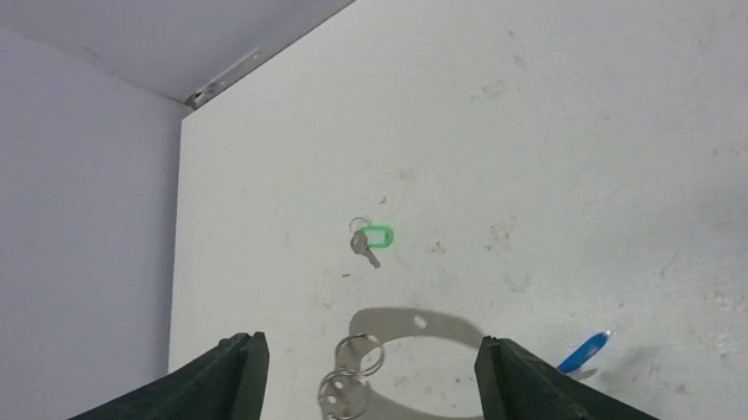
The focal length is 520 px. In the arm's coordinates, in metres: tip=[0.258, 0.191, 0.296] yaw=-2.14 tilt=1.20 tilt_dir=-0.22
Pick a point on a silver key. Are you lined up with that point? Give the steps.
Silver key: pixel (357, 243)
Going straight down, the gripper lands at: (646, 368)
Offset right in the picture ≈ -0.287 m
Offset up in the picture ≈ 0.144 m
Picture right, in the arm's axes = (cos(yaw), sin(yaw)) = (cos(-2.14), sin(-2.14)) = (-0.539, -0.842)
Picture up, in the arm's axes = (-sin(yaw), cos(yaw)) = (0.842, -0.539)
Move = offset right × picture right + offset up × picture up = -0.287 × (-0.539, -0.842) + 0.144 × (0.842, -0.539) = (0.276, 0.164) m
New position = tip + move = (0.258, 0.191) + (0.276, 0.164) = (0.534, 0.355) m
Distance to move = √(0.276² + 0.164²) = 0.321 m
Lined up (within 0.02 m)? 0.321 ≥ 0.02, so no
